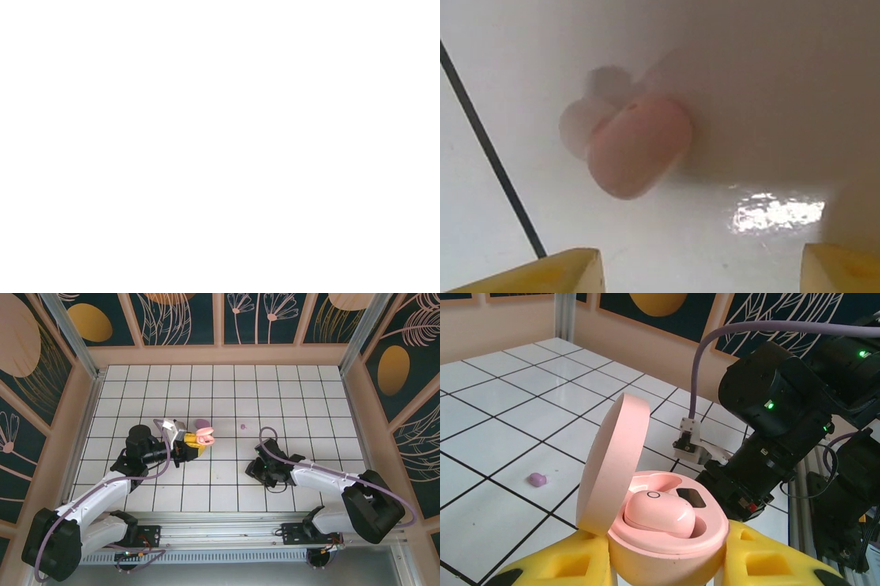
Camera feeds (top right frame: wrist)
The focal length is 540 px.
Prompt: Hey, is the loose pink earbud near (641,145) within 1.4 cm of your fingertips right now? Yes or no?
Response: No

